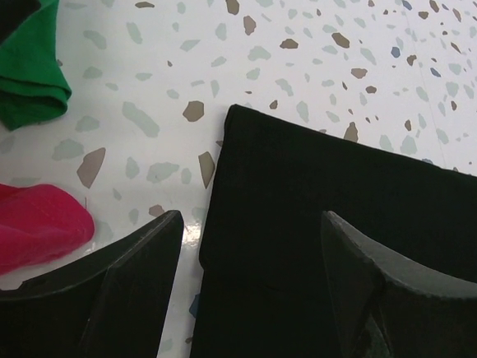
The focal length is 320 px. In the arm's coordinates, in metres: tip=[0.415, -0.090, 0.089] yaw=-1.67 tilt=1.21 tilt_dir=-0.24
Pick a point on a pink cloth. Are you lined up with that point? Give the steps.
Pink cloth: at (44, 224)
Going straight down, the gripper lands at: (216, 237)
Gap right in the picture ≈ -0.092 m
Gap up in the picture ≈ -0.001 m
Picture right, in the arm's axes = (cos(yaw), sin(yaw)) = (cos(-1.67), sin(-1.67)) = (-0.099, -0.995)
Picture up, in the arm's axes = (-sin(yaw), cos(yaw)) = (0.995, -0.099)
Move = gap right × picture right + gap up × picture up = -0.092 × (-0.099, -0.995) + (-0.001) × (0.995, -0.099) = (0.008, 0.092) m
Goal = tip + move = (0.415, -0.090) + (0.008, 0.092) = (0.423, 0.002) m
Length of the move = √(0.008² + 0.092²) = 0.092 m
Lined up (within 0.02 m)? 0.092 ≥ 0.02, so no
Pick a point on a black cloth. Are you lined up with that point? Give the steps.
Black cloth: at (284, 173)
Going straight down, the gripper lands at: (216, 237)
Gap right in the picture ≈ 0.050 m
Gap up in the picture ≈ 0.052 m
Picture right, in the arm's axes = (cos(yaw), sin(yaw)) = (cos(-1.67), sin(-1.67)) = (-0.099, -0.995)
Picture up, in the arm's axes = (-sin(yaw), cos(yaw)) = (0.995, -0.099)
Move = gap right × picture right + gap up × picture up = 0.050 × (-0.099, -0.995) + 0.052 × (0.995, -0.099) = (0.047, -0.055) m
Goal = tip + move = (0.415, -0.090) + (0.047, -0.055) = (0.462, -0.145) m
Length of the move = √(0.047² + (-0.055)²) = 0.072 m
Lined up (within 0.02 m)? 0.072 ≥ 0.02, so no
